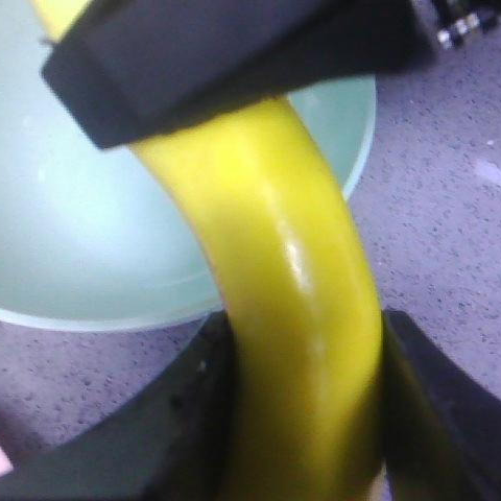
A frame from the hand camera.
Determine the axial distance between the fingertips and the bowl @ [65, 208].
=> The bowl @ [65, 208]: 146 mm.
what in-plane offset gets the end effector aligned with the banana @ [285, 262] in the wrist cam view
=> The offset is 3 mm left and 34 mm up.
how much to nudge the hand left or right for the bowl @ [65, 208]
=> Estimate: 115 mm left.
